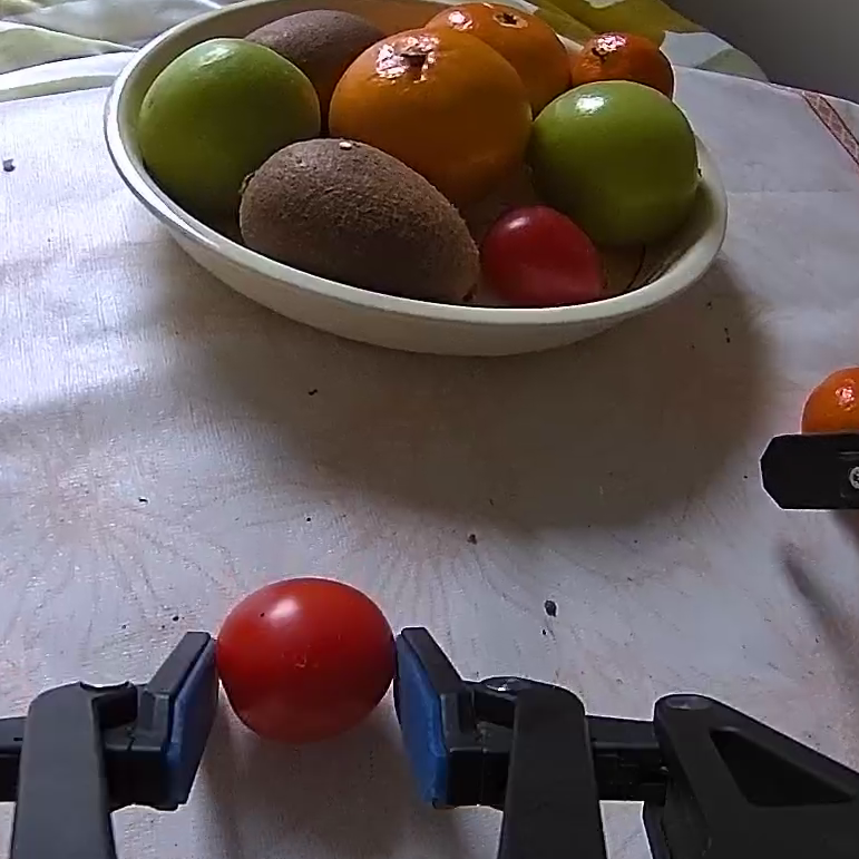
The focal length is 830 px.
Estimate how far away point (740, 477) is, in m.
0.207
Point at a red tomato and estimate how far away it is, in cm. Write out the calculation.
Pixel: (305, 653)
Edges: (294, 578), (317, 739)
Size in the image = √((317 − 294)² + (739 − 578)²) = 163 px
True size ≈ 2.9 cm
Distance = focal length × true size ÷ size in the image = 830 × 2.9 ÷ 163 = 14.8 cm
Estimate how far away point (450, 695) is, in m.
0.108
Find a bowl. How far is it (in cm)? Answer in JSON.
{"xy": [670, 265], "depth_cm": 21.8}
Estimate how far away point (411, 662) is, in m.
0.129
